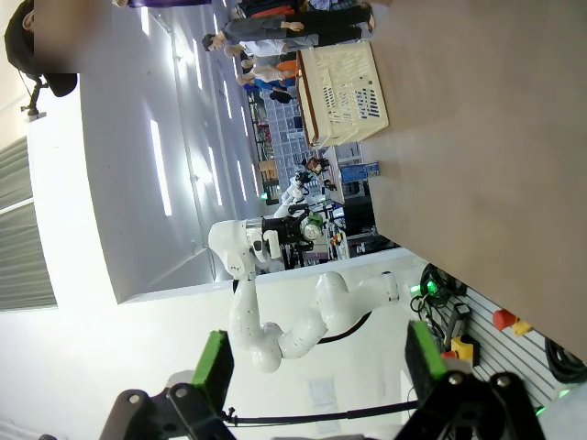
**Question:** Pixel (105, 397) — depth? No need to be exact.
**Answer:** Approx. 214 cm.

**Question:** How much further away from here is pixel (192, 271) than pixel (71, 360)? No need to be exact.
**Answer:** Approx. 122 cm.

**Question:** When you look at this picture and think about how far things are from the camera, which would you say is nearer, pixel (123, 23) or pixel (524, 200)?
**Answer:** Pixel (524, 200).

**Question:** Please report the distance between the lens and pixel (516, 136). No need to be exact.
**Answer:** Approx. 32 cm.

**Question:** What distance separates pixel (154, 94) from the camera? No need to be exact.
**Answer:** Approx. 291 cm.

